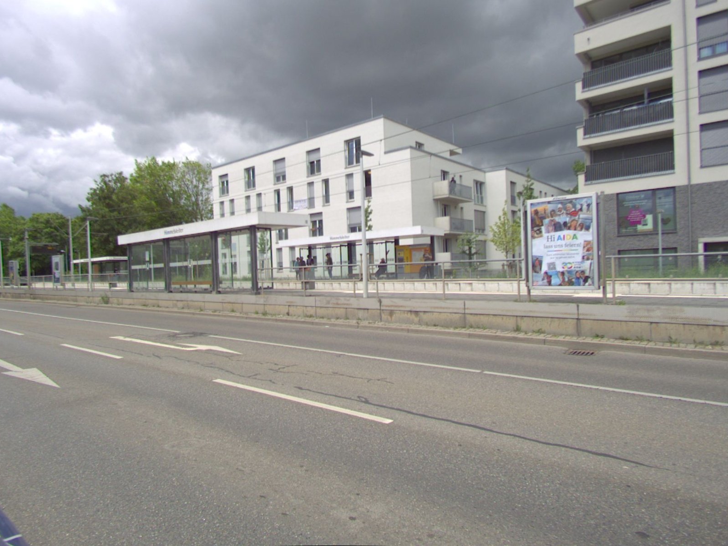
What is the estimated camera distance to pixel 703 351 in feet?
25.2

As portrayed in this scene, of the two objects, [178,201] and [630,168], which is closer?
[630,168]

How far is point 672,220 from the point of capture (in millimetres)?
27018

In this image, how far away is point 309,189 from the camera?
44.4 metres

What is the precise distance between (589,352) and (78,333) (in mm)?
11518

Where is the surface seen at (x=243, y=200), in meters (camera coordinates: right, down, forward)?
(-13.68, -7.95, 50.38)

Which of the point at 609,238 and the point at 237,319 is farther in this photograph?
the point at 237,319

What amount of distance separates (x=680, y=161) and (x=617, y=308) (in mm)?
22834

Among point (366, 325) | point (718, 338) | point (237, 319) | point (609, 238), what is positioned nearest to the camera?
point (718, 338)

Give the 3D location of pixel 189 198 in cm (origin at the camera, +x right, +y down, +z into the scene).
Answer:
(-2481, -1023, 6289)

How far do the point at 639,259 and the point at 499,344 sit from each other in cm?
295

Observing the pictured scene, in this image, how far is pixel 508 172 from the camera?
1896 inches

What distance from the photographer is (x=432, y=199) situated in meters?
39.9

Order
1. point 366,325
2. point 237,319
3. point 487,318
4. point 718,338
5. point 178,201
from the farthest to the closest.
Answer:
point 178,201
point 237,319
point 366,325
point 487,318
point 718,338

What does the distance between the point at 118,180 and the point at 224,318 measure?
1839 inches

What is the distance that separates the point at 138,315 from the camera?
16.2 meters

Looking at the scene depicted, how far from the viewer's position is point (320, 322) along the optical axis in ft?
41.9

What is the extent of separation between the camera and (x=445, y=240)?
138 feet

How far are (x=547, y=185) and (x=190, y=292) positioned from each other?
52.1m

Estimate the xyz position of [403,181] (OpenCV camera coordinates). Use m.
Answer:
(3.17, -7.29, 37.56)

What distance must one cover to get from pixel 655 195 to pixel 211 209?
183 ft

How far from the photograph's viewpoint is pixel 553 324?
376 inches

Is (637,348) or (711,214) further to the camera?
(711,214)
